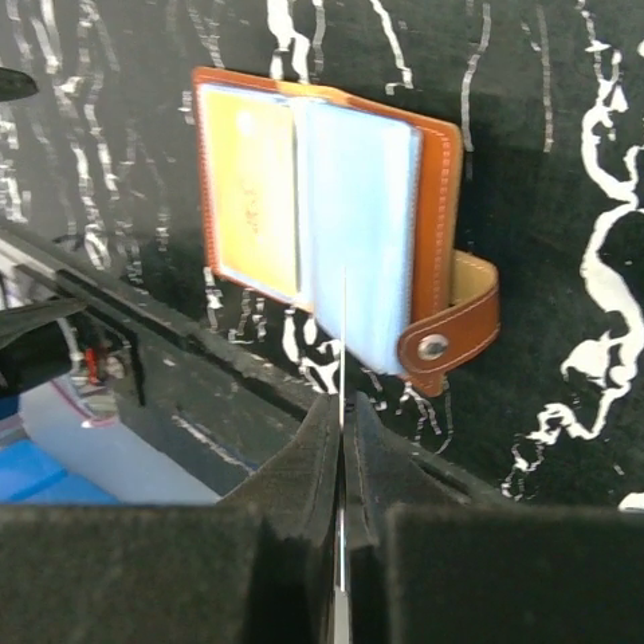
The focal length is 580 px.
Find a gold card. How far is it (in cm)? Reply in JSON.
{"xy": [247, 117], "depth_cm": 24.7}
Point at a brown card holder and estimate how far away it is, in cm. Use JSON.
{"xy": [454, 329], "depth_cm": 18.8}
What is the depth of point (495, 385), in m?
0.233
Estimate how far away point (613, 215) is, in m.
0.176
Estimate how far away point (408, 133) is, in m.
0.183
